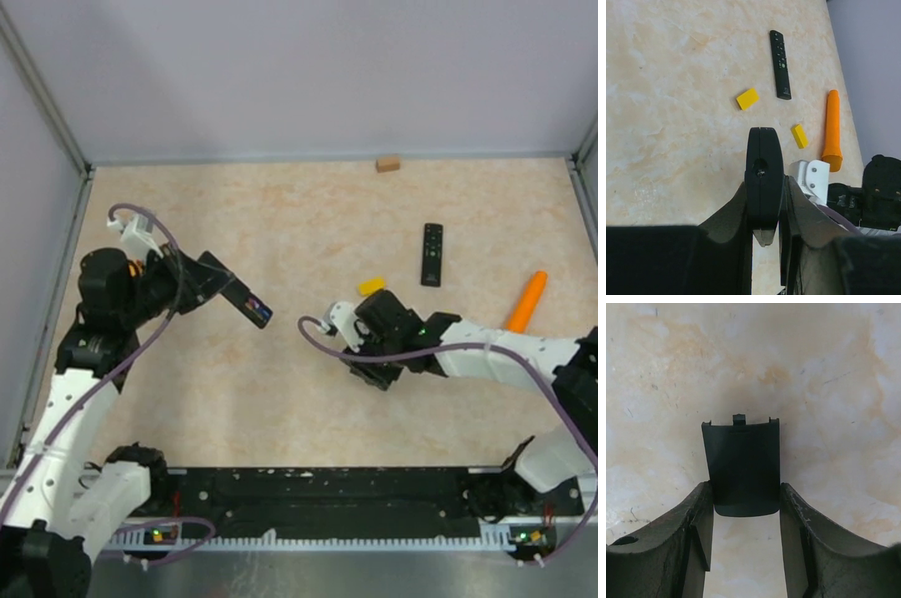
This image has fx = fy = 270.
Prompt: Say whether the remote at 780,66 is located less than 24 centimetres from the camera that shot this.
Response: nope

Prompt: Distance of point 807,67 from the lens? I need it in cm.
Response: about 67.5 centimetres

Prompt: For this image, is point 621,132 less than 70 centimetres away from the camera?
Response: yep

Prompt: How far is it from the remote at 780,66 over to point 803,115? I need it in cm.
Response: about 12.7 centimetres

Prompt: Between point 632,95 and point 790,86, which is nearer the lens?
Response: point 632,95

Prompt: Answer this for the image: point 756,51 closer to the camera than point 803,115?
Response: yep

